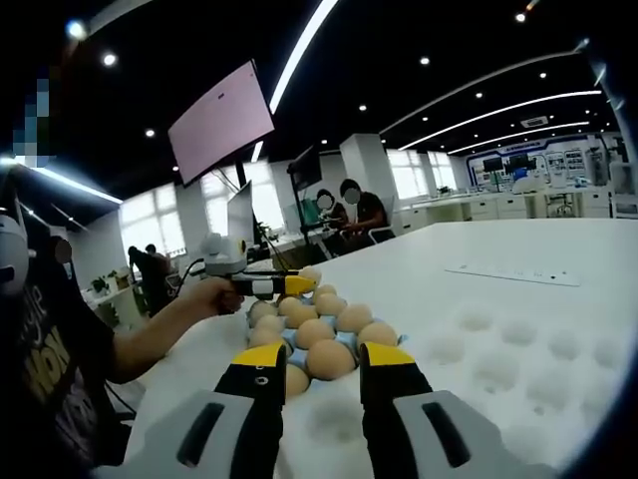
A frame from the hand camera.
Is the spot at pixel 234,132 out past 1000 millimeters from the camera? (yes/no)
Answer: no
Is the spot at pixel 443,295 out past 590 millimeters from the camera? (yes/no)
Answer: no
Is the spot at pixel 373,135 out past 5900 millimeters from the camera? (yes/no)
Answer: no
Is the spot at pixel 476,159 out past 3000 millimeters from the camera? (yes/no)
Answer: yes
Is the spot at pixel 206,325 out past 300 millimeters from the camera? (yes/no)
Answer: yes
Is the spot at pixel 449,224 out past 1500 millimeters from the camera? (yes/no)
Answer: no
